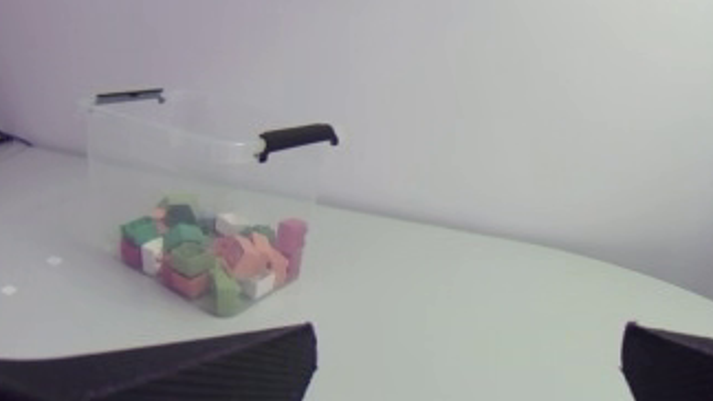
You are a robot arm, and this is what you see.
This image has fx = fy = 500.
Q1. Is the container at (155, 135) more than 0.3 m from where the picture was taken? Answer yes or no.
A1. Yes.

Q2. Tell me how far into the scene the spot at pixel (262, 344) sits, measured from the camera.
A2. The camera is 0.082 m from the spot at pixel (262, 344).

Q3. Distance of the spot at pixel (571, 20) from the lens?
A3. Close to 0.680 m.

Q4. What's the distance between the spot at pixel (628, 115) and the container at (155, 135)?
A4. Best guess: 0.671 m.

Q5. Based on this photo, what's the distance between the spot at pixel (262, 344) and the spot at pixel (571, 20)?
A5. 0.749 m or so.

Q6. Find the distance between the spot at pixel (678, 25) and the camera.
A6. Somewhere near 0.638 m.

